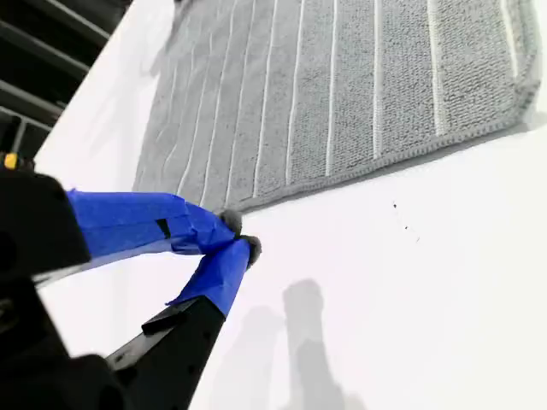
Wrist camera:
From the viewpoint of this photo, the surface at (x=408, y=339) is 13.4 cm away.
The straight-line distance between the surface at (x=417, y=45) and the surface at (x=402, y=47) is 0.8 cm.
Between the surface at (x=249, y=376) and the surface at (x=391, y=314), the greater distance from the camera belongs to the surface at (x=249, y=376).
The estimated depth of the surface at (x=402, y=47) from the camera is 17.8 cm.
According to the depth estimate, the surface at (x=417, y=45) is 17.2 cm from the camera.
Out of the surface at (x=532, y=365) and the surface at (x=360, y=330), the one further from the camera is the surface at (x=360, y=330).
